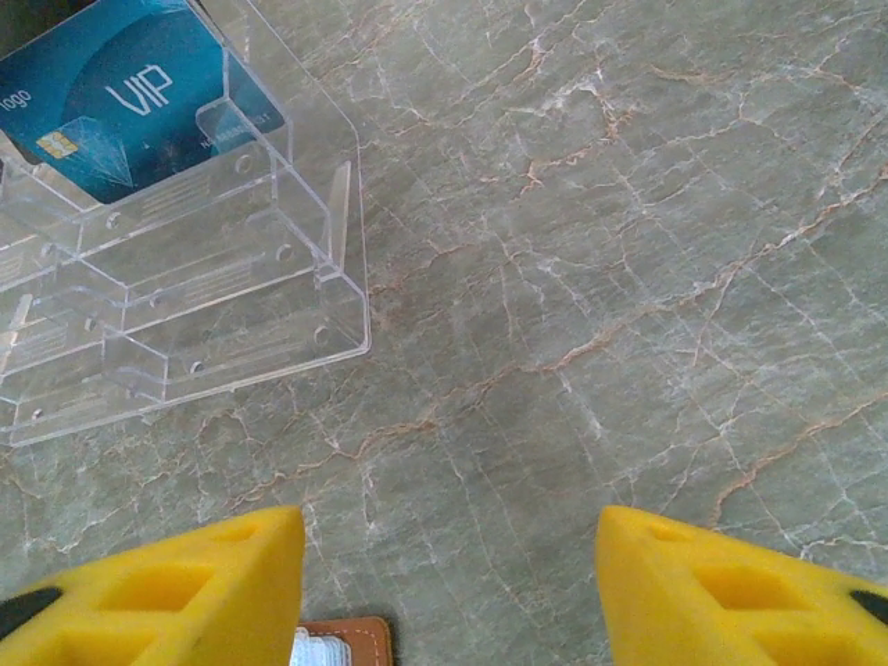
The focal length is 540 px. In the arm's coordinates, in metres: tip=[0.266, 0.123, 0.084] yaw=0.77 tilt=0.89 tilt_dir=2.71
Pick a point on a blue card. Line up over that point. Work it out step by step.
Blue card: pixel (103, 96)
Going straight down, the gripper lands at: (553, 531)
Error right in the picture ≈ -0.110 m
Error up in the picture ≈ 0.125 m
Picture right, in the arm's axes = (cos(yaw), sin(yaw)) = (cos(0.77), sin(0.77)) = (0.718, 0.696)
Picture up, in the arm's axes = (-sin(yaw), cos(yaw)) = (-0.696, 0.718)
Move = error right × picture right + error up × picture up = -0.110 × (0.718, 0.696) + 0.125 × (-0.696, 0.718) = (-0.166, 0.013) m
New position = tip + move = (0.266, 0.123) + (-0.166, 0.013) = (0.100, 0.136) m
Length of the move = √((-0.166)² + 0.013²) = 0.167 m
Lined up before the move (within 0.02 m)? 0.167 ≥ 0.02, so no
